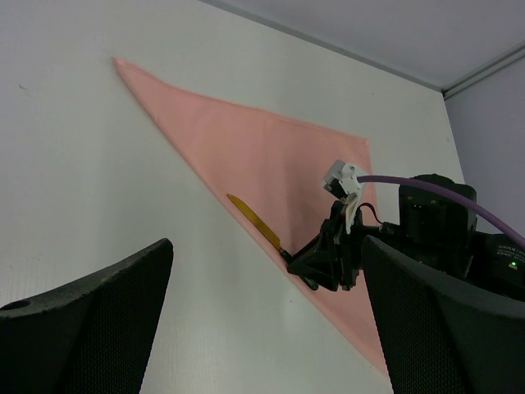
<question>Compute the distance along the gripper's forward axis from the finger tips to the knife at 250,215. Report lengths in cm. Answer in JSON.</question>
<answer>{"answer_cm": 20.2}</answer>
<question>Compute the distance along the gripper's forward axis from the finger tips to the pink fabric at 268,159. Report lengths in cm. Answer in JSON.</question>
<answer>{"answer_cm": 29.7}</answer>
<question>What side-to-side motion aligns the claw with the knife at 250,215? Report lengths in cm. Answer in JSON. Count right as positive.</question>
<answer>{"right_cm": -2.2}</answer>
